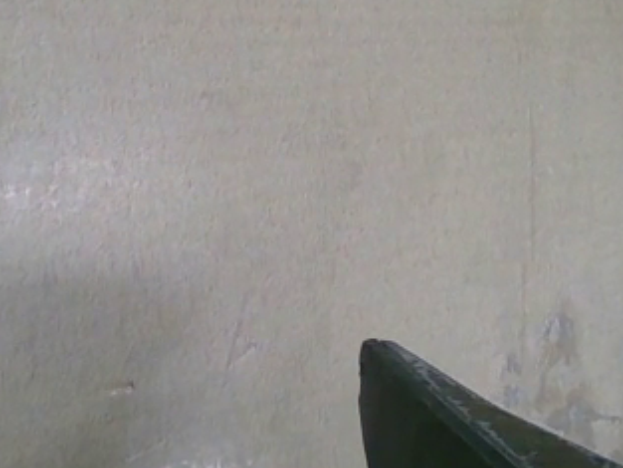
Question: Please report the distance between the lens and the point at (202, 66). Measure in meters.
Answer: Roughly 0.188 meters

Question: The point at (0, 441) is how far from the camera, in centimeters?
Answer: Roughly 15.4 centimeters

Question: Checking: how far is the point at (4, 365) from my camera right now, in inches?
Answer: Roughly 6.1 inches

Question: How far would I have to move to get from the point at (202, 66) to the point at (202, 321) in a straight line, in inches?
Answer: Roughly 2.2 inches

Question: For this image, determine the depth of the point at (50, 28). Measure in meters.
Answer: Roughly 0.167 meters

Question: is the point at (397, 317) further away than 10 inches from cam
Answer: No

